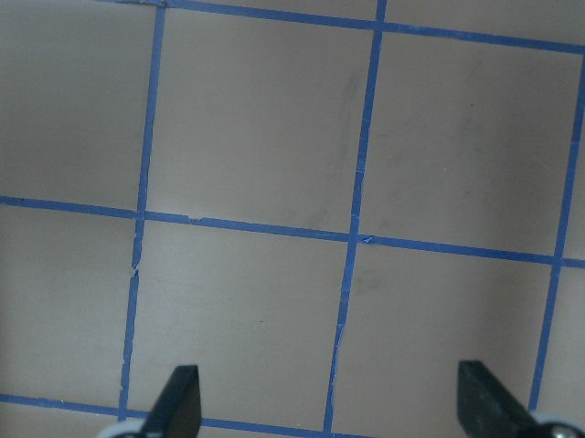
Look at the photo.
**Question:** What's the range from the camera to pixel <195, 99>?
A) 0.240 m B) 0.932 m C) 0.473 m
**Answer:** C

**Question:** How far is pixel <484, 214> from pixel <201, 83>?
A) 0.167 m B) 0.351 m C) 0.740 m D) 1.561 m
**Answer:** B

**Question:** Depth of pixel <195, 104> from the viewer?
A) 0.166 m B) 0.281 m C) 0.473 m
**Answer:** C

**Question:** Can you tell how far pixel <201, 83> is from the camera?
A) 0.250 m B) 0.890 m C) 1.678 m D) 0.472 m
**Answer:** D

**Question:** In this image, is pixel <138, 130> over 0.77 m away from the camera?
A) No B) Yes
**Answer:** A

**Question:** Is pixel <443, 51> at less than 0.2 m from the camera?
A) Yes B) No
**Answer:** B

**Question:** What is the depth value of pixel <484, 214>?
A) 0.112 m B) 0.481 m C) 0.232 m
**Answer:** B

